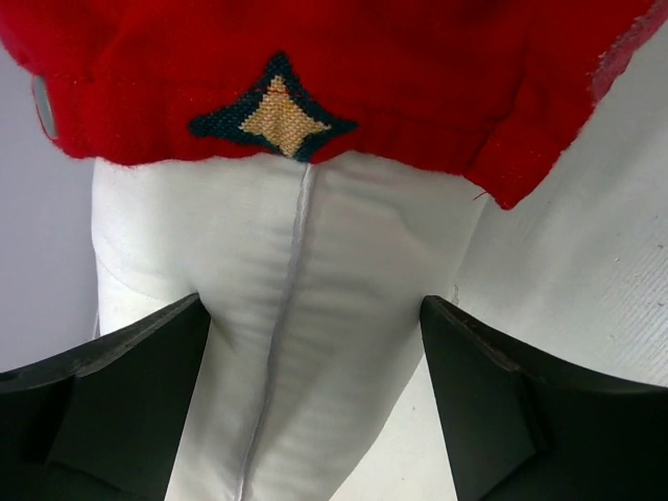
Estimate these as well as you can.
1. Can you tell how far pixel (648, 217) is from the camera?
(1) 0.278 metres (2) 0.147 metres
(1)
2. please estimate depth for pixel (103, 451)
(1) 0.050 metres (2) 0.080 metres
(2)
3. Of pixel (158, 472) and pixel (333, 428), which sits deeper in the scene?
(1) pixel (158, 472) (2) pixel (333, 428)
(2)
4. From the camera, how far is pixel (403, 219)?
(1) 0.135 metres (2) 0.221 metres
(1)
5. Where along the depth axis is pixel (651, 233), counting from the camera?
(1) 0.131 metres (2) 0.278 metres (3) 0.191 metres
(2)
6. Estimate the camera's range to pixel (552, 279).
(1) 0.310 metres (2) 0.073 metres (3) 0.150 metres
(1)
